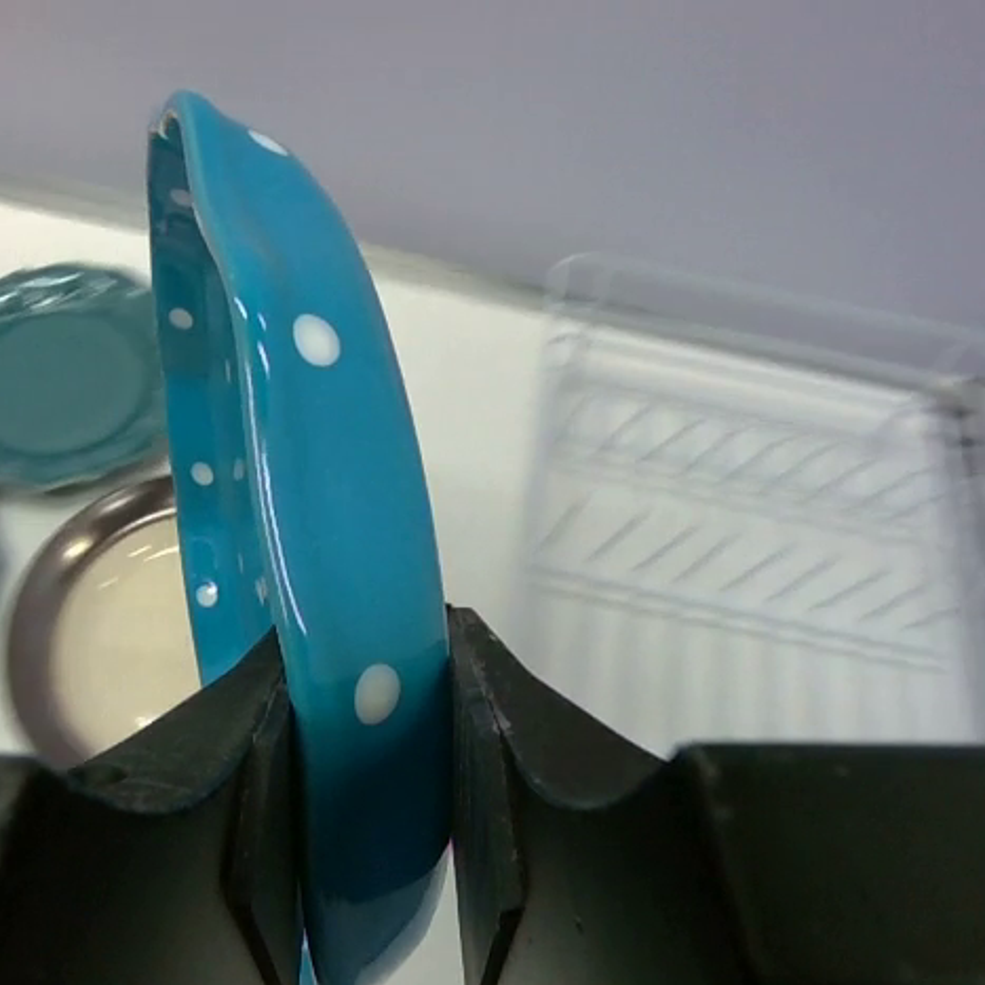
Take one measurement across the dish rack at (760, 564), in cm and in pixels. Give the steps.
Real size ~ 32.0 cm
Edge pixels: (532, 497), (975, 534)
Size in pixels = sqrt((975 - 532)**2 + (534 - 497)**2) = 445 px
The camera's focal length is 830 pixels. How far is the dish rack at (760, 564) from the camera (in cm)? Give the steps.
Distance = focal length * real size / size in pixels = 830 * 32.0 / 445 = 59.7 cm
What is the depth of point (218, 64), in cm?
58.3
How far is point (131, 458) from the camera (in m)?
0.564
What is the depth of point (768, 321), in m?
0.661
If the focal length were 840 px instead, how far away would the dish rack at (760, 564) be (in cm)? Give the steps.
Distance = focal length * real size / size in pixels = 840 * 32.0 / 445 = 60.4 cm
